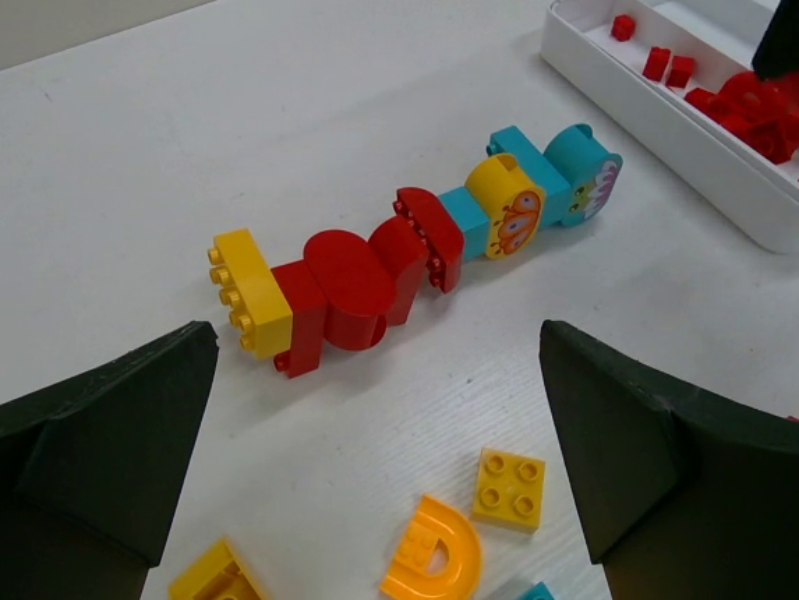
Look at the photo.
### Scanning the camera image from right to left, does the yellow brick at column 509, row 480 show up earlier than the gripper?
yes

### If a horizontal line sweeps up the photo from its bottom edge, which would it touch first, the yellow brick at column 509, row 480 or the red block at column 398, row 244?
the yellow brick

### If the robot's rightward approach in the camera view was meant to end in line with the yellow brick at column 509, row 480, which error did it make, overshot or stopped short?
stopped short

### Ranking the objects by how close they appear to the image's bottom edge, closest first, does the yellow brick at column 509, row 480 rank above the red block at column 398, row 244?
yes

